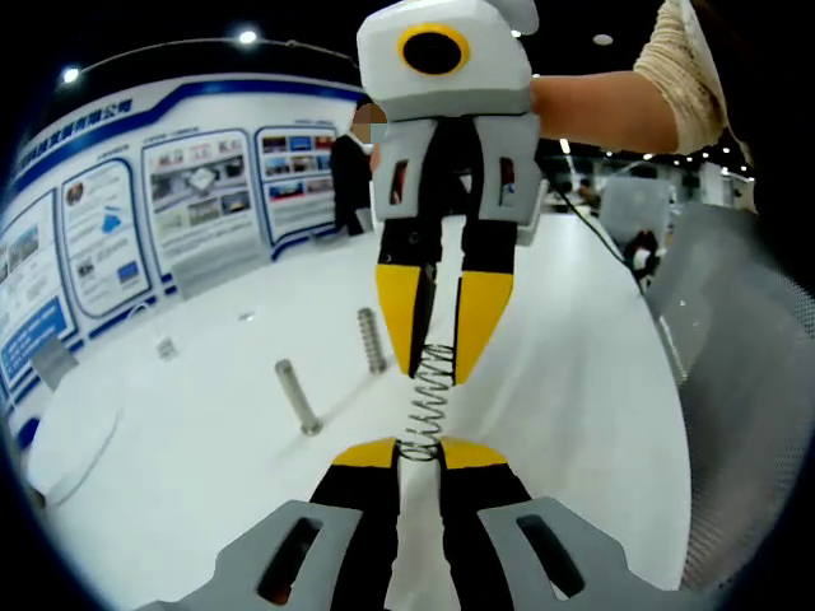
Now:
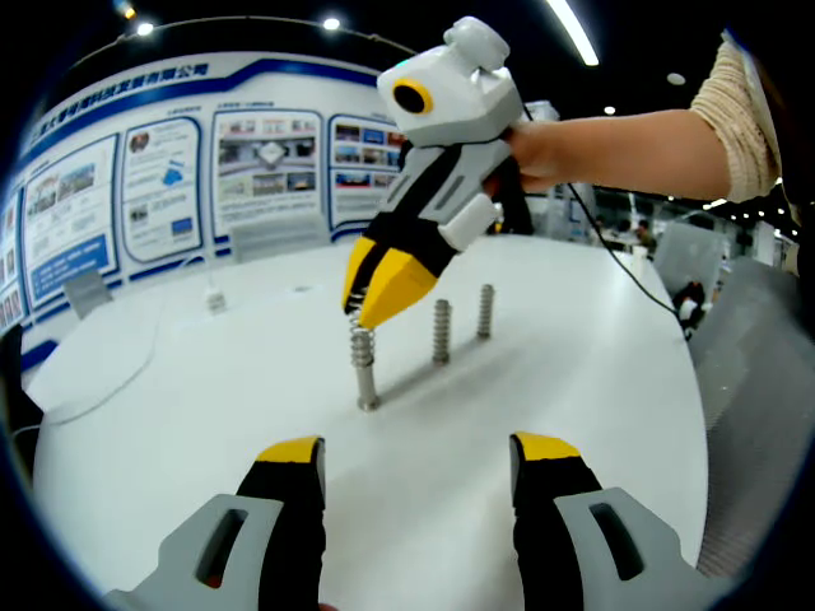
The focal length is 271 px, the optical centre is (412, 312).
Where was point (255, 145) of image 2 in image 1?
[185, 175]
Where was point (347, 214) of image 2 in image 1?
[285, 227]
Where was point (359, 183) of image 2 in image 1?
[293, 193]
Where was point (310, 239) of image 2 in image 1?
[253, 260]
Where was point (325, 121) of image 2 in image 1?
[251, 137]
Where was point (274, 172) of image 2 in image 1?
[207, 198]
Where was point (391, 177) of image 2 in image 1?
[325, 181]
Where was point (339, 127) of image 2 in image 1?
[265, 141]
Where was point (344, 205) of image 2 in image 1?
[281, 218]
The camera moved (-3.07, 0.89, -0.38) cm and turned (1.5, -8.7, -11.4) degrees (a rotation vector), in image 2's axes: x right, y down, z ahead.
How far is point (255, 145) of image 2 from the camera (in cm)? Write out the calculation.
Same point in image 1: (185, 175)
Lens distortion: too large to triangulate
Estimated depth ≈ 153.5 cm
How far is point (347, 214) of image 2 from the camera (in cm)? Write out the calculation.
Same point in image 1: (285, 227)
Lens distortion: too large to triangulate
Estimated depth ≈ 227.8 cm
